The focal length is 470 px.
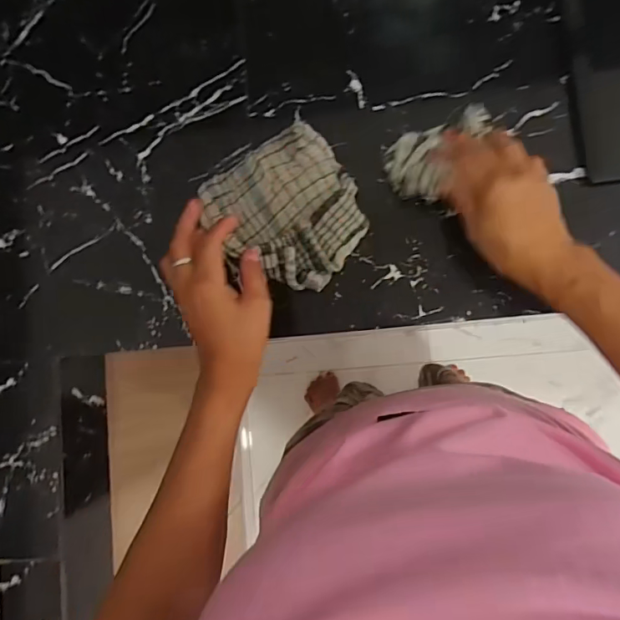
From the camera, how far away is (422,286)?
0.449 m

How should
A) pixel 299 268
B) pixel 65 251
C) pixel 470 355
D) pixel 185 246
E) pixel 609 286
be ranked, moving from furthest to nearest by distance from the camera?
1. pixel 470 355
2. pixel 65 251
3. pixel 299 268
4. pixel 185 246
5. pixel 609 286

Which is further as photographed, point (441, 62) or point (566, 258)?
point (441, 62)

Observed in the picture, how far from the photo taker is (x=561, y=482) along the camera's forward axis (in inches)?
8.73

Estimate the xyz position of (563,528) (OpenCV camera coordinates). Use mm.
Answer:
(102, 88, 189)

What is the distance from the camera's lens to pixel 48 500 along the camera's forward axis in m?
0.476

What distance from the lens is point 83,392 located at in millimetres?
533

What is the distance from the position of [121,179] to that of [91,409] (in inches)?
10.28

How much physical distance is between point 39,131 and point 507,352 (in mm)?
1101

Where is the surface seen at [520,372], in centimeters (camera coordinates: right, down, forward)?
(53.5, 15.9, 120.0)

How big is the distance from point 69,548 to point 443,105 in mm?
581

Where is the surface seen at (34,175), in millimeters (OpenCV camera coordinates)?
(-293, -142, 507)

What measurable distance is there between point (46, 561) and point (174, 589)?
25.1cm

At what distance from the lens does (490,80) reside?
1.503 ft

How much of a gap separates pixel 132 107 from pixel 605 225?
48.4 centimetres

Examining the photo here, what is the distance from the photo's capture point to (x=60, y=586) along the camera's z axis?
46.7 cm

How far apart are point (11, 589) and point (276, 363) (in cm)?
81.0

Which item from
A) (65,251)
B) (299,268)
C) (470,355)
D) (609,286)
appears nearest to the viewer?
(609,286)

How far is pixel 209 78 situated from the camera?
498mm

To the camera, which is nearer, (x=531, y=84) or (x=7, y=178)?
(x=531, y=84)

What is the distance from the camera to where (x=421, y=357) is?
1.228 m

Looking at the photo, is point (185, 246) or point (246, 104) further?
point (246, 104)

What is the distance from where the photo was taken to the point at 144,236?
1.607 ft
